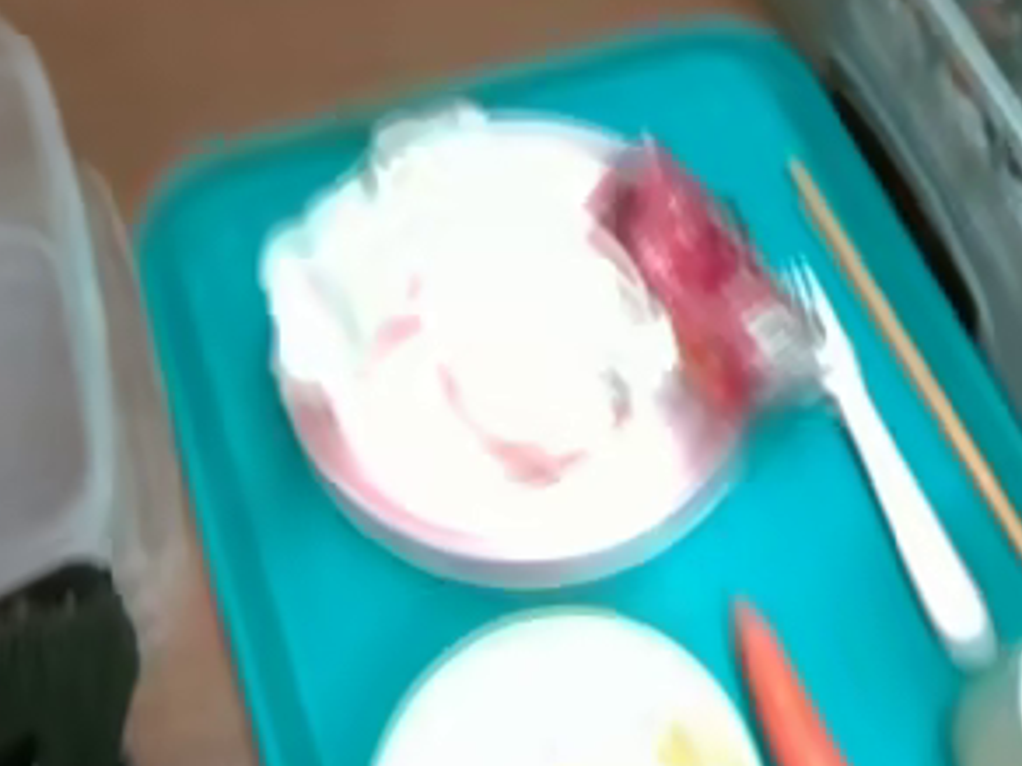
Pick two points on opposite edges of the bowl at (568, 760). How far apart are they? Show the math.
Real size: about 11.6 cm
Edge pixels: (386, 729), (743, 729)
Apparent size = 743 - 386 = 357 px
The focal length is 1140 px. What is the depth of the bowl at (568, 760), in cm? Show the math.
Depth = focal length * real size / apparent size = 1140 * 11.6 / 357 = 37.0 cm
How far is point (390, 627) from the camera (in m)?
0.398
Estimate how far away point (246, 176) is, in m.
0.474
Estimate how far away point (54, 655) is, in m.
0.084
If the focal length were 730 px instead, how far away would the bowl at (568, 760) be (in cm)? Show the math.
Depth = focal length * real size / apparent size = 730 * 11.6 / 357 = 23.7 cm
